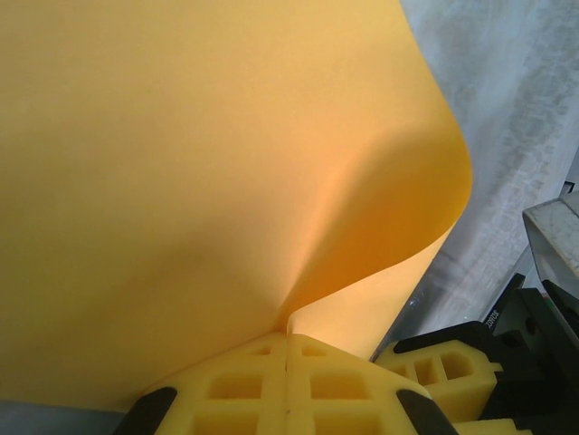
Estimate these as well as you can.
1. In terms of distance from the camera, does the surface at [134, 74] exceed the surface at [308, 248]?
no
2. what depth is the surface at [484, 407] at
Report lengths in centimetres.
~12.0 cm
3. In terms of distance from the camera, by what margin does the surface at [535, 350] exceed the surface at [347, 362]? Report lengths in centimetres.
~4.7 cm
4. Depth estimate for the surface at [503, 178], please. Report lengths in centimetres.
~20.6 cm
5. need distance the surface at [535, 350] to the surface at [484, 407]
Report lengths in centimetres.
~2.6 cm
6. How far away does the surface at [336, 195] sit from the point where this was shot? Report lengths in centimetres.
~8.7 cm
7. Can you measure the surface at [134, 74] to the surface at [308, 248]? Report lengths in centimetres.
~5.4 cm
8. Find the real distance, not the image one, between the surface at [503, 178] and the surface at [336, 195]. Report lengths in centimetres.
~16.7 cm
